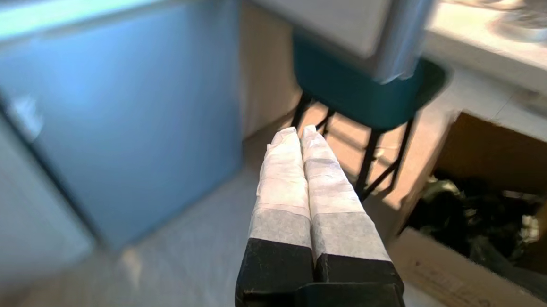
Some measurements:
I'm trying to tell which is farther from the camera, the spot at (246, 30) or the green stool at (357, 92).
The spot at (246, 30).
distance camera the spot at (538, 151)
About 39.8 in.
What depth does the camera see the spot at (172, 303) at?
About 40.1 in.
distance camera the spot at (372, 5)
About 18.6 in.
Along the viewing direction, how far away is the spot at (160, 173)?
About 41.6 in.
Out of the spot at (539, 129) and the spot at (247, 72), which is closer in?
The spot at (247, 72).
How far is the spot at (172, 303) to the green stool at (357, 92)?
About 35.2 in.
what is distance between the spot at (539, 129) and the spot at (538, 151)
About 39.9 in.
